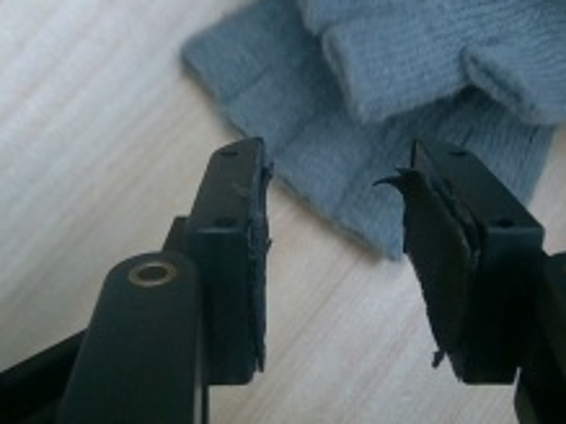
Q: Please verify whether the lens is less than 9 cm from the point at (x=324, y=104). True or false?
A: False
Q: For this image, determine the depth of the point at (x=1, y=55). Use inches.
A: Looks like 6.6 in.
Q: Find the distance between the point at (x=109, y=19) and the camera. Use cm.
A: I'd say 17.6 cm.
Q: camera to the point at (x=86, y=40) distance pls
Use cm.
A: Maybe 17.3 cm.
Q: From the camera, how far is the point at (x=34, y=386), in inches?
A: Its depth is about 2.7 in.
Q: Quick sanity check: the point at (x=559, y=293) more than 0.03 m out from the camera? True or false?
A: True
